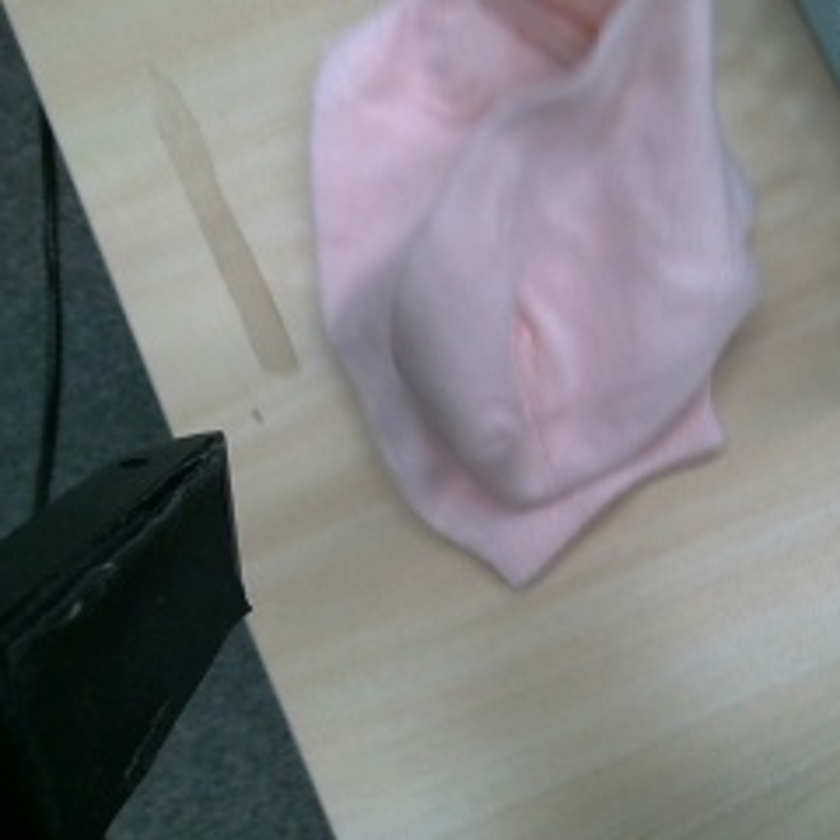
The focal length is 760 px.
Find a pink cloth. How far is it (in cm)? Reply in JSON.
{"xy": [547, 285], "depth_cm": 19.7}
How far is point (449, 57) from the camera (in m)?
0.201
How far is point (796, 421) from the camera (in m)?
0.194
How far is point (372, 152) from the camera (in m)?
0.199
